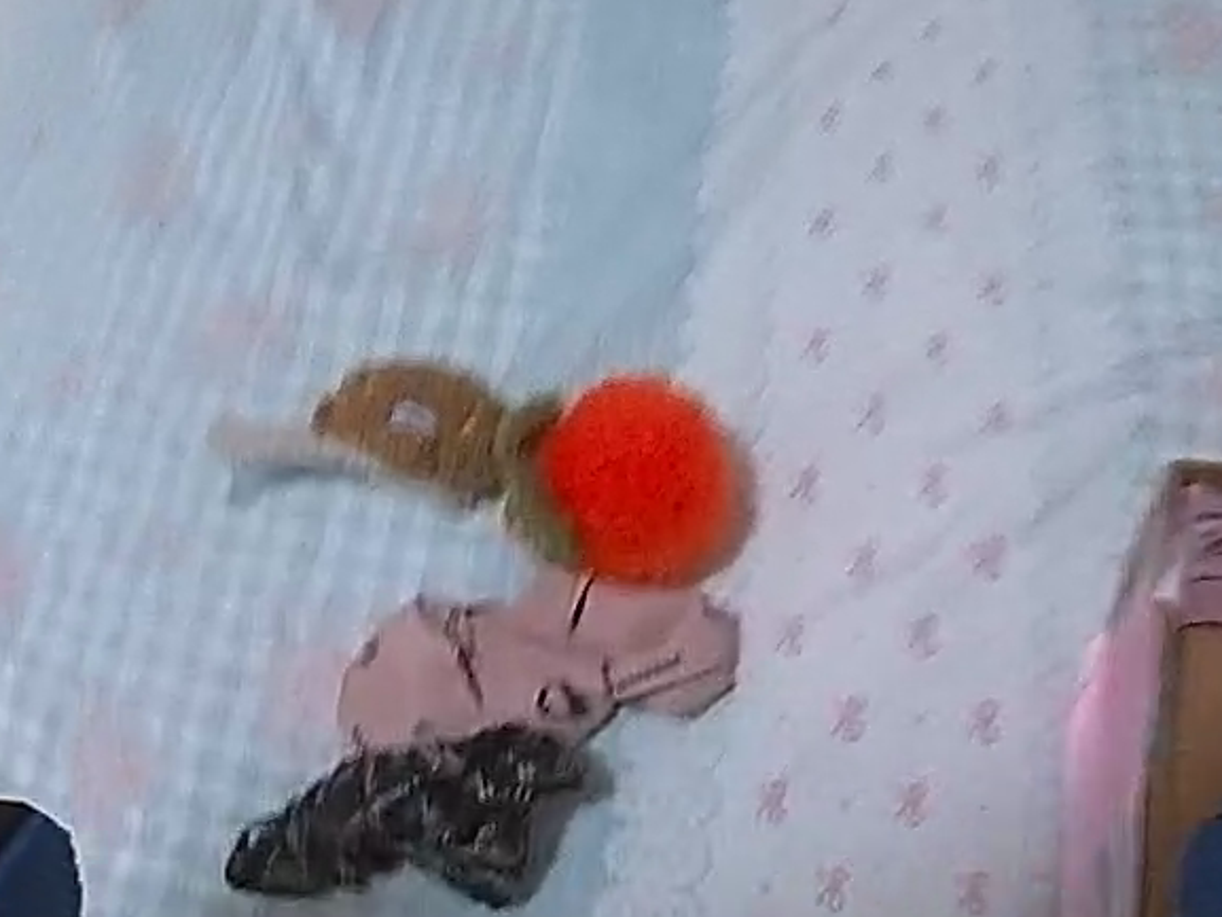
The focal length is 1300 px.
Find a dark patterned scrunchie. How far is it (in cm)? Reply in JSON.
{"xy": [418, 814], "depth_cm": 40.6}
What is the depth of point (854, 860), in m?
0.405
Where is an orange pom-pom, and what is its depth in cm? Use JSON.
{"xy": [644, 479], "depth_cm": 45.0}
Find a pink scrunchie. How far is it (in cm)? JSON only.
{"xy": [545, 666], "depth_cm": 44.0}
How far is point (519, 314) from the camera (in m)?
0.527
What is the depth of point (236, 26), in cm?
63.6
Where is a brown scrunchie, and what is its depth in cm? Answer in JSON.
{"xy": [407, 416], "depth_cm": 48.2}
